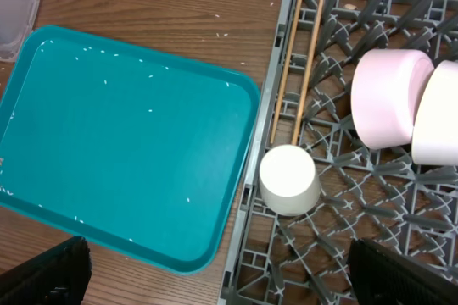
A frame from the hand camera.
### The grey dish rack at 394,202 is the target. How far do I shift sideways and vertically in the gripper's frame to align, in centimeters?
22.9 centimeters right, 14.0 centimeters down

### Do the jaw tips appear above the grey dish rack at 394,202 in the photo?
No

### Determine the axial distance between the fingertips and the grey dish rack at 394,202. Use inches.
About 9.0 inches

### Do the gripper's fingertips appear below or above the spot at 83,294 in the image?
Above

